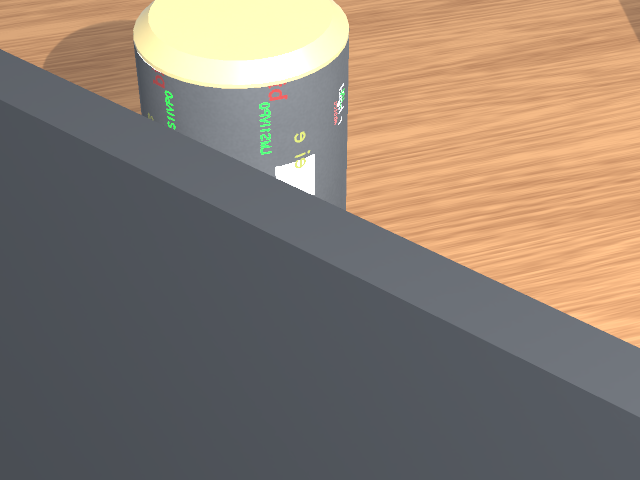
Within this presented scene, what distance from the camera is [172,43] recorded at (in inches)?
11.23

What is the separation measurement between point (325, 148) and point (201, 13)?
0.04 meters

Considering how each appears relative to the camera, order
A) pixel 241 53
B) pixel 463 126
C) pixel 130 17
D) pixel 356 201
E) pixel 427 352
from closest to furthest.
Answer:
1. pixel 427 352
2. pixel 241 53
3. pixel 356 201
4. pixel 463 126
5. pixel 130 17

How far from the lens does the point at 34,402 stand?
252 mm

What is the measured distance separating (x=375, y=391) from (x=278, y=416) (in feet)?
0.08

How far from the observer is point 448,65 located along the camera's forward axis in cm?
53.4

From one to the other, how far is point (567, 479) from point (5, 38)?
447mm

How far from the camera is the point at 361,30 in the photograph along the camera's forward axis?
557 millimetres

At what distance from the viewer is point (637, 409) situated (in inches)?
5.75

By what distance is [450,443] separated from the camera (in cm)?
17.1

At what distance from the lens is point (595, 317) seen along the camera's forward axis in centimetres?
40.9

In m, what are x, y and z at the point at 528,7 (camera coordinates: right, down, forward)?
(0.098, -0.110, 0.574)

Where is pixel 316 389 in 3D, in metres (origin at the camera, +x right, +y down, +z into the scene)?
(-0.001, 0.023, 0.185)

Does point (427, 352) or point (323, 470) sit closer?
point (427, 352)

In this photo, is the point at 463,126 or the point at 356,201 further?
the point at 463,126

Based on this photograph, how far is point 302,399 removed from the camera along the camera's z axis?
189 mm

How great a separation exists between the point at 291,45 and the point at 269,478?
4.55 inches

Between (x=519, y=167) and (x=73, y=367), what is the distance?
278 mm

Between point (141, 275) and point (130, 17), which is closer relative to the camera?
point (141, 275)

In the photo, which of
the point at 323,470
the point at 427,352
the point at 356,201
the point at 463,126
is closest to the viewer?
the point at 427,352

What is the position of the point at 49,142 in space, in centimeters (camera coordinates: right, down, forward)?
(-4.4, -1.6, 19.6)

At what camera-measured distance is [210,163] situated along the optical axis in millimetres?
185

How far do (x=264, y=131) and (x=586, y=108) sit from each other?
254 millimetres
